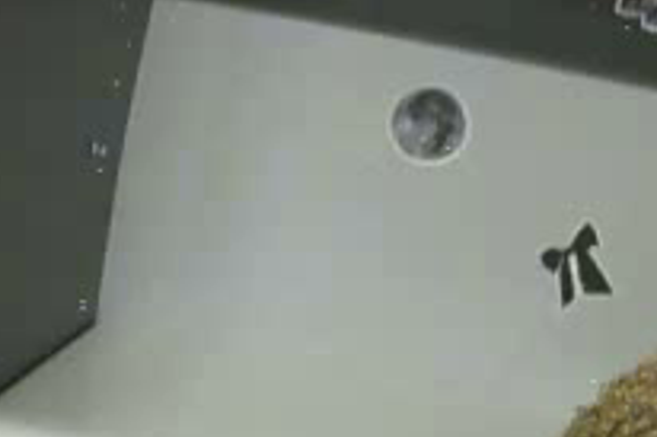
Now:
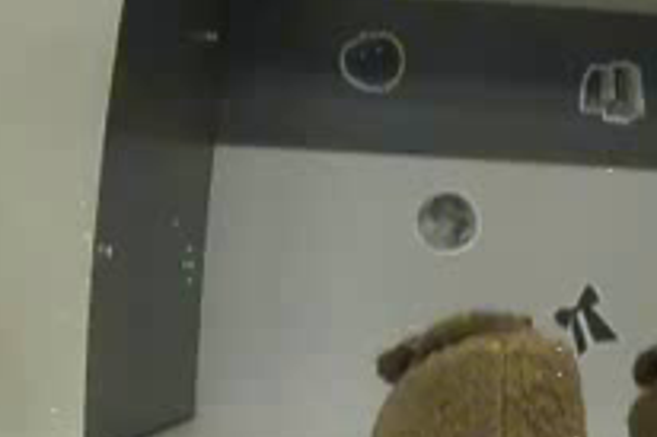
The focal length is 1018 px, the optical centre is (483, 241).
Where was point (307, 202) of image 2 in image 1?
[262, 78]
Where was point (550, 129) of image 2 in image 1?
[573, 28]
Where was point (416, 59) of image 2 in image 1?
out of view
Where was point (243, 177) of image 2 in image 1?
[186, 38]
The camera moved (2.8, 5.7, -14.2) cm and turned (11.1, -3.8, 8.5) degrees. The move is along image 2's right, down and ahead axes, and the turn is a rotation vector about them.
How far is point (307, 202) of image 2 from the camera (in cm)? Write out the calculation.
In image 1: (262, 78)
Lens distortion: too large to triangulate
Depth by eye ≈ 71.6 cm
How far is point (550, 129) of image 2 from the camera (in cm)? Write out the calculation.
In image 1: (573, 28)
Lens distortion: too large to triangulate
Depth by eye ≈ 72.1 cm
